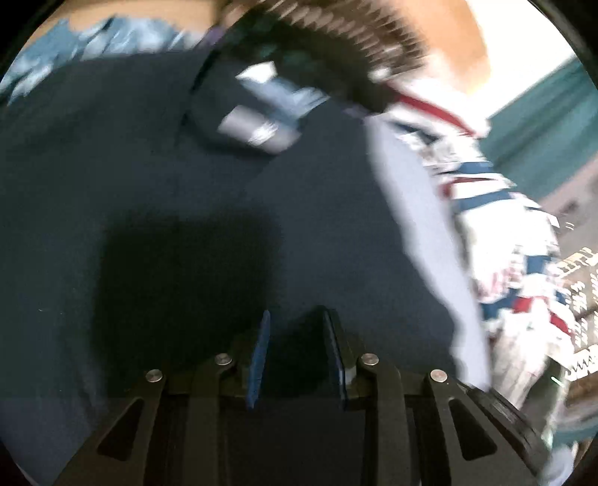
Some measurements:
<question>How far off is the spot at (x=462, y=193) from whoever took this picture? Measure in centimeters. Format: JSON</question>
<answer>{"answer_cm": 39}</answer>
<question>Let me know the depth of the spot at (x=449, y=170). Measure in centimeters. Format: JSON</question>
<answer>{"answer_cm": 41}</answer>
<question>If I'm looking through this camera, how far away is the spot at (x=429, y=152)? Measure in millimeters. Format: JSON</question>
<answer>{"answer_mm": 399}</answer>
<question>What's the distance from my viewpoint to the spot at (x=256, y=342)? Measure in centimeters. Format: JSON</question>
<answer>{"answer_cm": 8}</answer>
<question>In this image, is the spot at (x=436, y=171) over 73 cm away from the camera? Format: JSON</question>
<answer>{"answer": false}</answer>
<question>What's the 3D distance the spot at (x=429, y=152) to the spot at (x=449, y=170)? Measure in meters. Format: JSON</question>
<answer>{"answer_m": 0.07}</answer>
